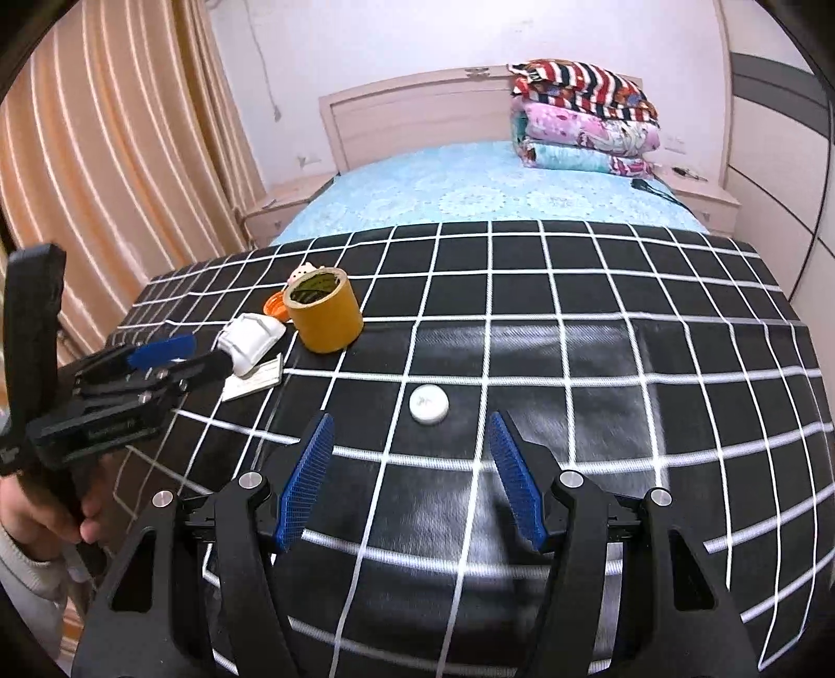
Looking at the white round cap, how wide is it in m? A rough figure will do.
~0.02 m
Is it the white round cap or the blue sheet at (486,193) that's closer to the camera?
the white round cap
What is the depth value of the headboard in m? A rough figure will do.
~1.27 m
